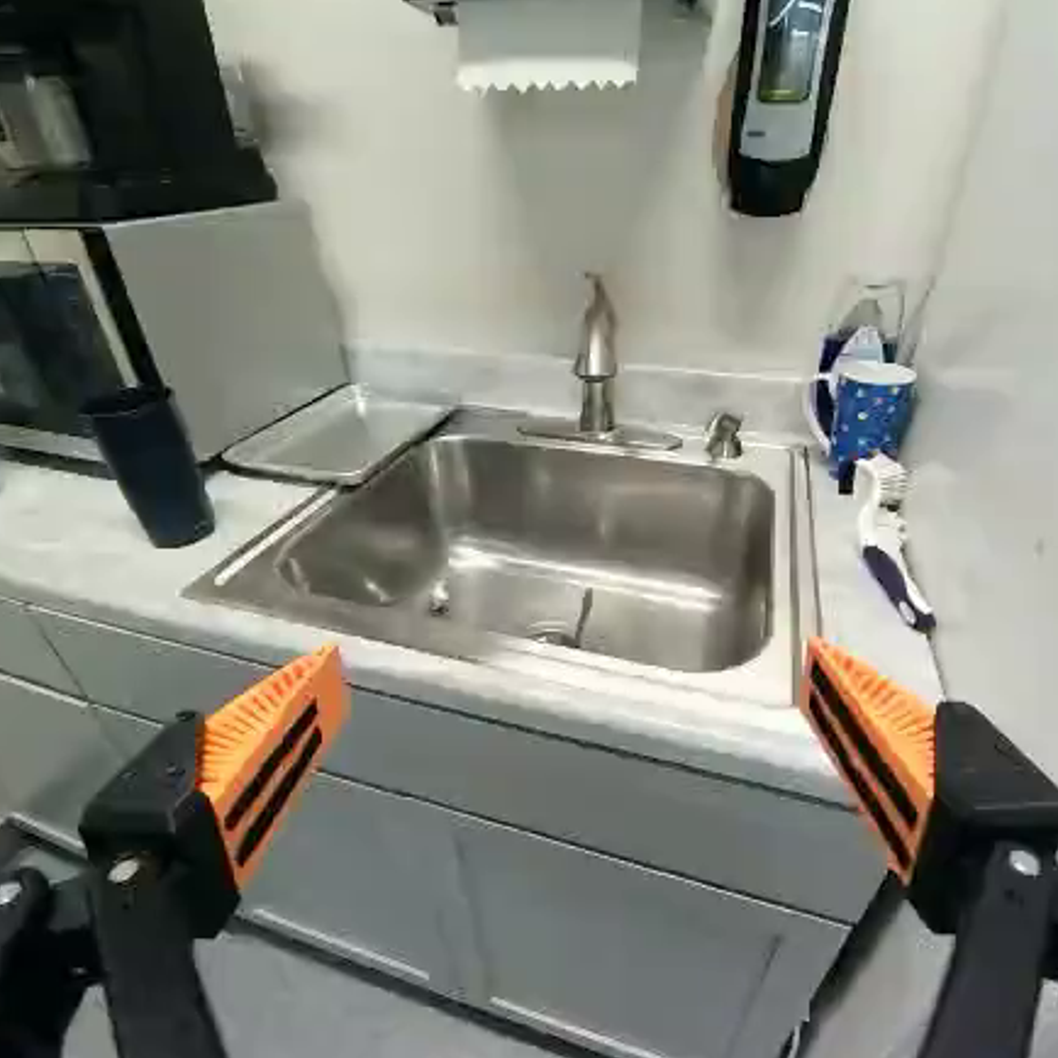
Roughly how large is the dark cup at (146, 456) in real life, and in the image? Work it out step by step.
Actual span: about 17.8 cm
Opposite edges: (122, 392), (181, 544)
Span in pixels = sqrt((181 - 122)^2 + (544 - 392)^2) = 163 px
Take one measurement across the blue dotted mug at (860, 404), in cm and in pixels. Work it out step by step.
Actual span: about 12.2 cm
Opposite edges: (860, 362), (860, 459)
Span in pixels = 459 - 362 = 97 px
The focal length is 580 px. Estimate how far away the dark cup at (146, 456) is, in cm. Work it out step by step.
Distance = focal length * actual span / span in pixels = 580 * 17.8 / 163 = 63.3 cm
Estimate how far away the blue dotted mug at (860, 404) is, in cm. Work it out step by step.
Distance = focal length * actual span / span in pixels = 580 * 12.2 / 97 = 72.9 cm
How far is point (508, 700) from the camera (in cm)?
48.8
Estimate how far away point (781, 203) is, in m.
0.699
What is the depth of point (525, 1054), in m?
0.903
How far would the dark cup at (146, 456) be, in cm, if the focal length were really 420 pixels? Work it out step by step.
Distance = focal length * actual span / span in pixels = 420 * 17.8 / 163 = 45.9 cm
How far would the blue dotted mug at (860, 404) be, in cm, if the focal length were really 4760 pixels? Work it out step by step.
Distance = focal length * actual span / span in pixels = 4760 * 12.2 / 97 = 598.7 cm
